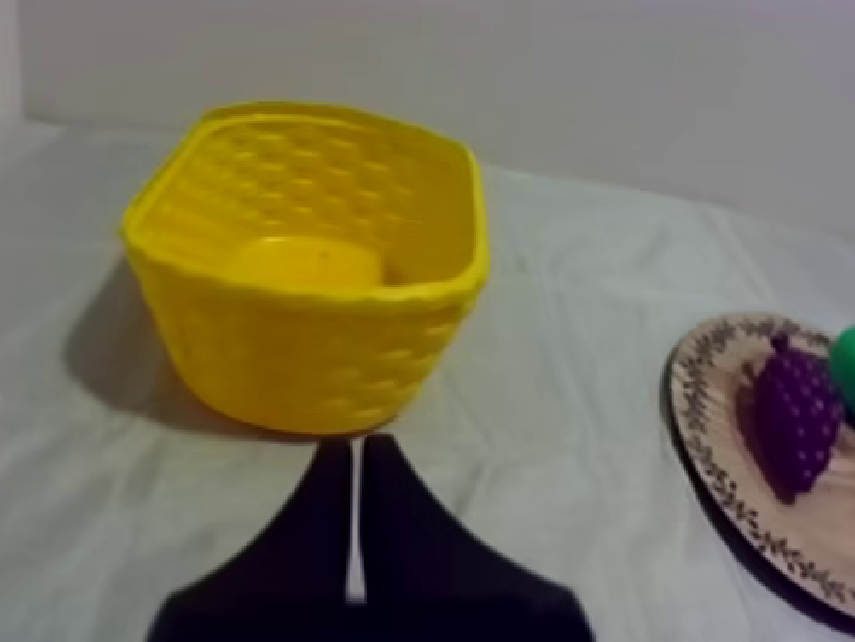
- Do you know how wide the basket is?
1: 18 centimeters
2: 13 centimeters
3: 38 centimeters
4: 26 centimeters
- 1
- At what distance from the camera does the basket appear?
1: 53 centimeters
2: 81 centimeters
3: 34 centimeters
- 1
